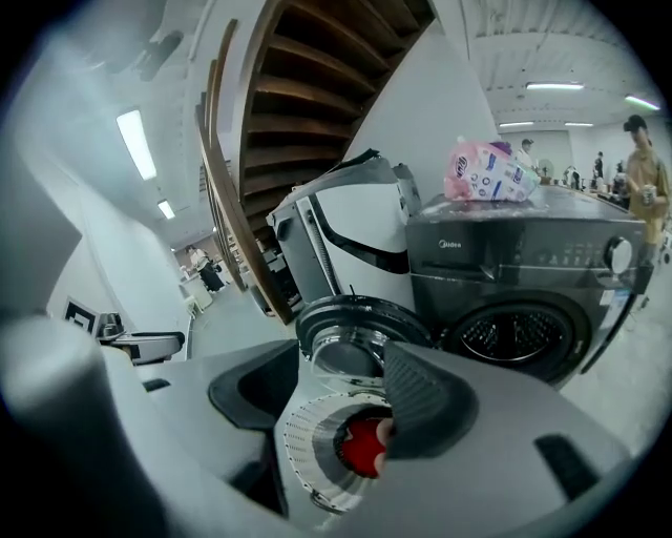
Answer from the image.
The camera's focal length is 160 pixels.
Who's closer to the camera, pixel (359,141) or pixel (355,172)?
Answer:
Pixel (355,172)
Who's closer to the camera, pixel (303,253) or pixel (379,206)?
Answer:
Pixel (379,206)
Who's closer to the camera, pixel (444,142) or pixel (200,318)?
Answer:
Pixel (444,142)
